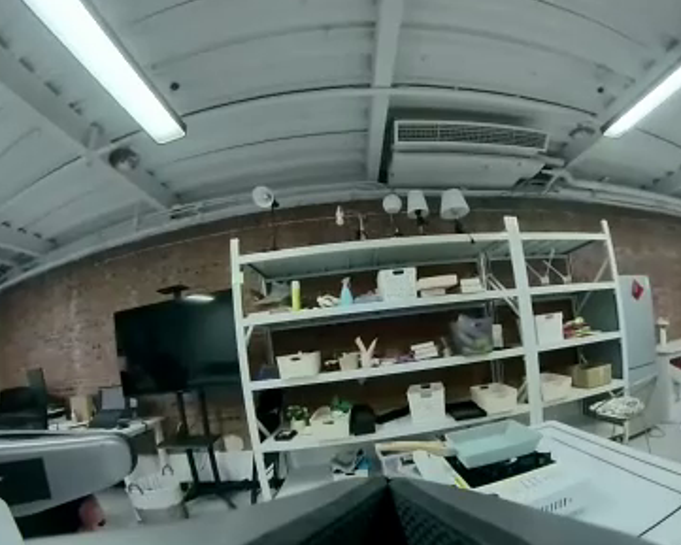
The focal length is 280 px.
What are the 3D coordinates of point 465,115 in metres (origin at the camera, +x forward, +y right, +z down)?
(2.198, 0.975, -1.352)

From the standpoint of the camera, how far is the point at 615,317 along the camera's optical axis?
71.11 inches

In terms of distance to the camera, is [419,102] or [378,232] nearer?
[419,102]

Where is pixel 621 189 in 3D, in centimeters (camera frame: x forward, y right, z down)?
(227.7, 295.3, -111.2)

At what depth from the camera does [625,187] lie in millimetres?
2282

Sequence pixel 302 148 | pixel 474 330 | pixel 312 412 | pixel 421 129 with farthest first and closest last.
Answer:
pixel 302 148, pixel 312 412, pixel 421 129, pixel 474 330

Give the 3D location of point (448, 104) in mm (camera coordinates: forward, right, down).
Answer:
(2099, 790, -1365)

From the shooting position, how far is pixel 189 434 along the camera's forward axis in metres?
2.250

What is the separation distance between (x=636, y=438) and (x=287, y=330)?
11.403ft

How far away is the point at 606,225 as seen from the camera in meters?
1.919

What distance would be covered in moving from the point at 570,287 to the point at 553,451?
173.4cm

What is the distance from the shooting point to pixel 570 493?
322 millimetres

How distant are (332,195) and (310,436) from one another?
6.846ft

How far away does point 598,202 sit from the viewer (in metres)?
2.675

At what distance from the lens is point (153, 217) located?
2.919 m

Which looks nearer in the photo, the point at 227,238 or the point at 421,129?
the point at 421,129

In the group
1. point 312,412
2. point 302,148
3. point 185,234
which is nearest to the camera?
point 312,412

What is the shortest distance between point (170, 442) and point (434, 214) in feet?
10.269

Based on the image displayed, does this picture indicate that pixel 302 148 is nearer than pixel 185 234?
Yes

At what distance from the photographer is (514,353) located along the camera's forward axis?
67.75 inches

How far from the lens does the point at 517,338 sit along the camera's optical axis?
2.348 metres

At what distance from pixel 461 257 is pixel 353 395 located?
1578 millimetres

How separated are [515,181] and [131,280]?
4.113m
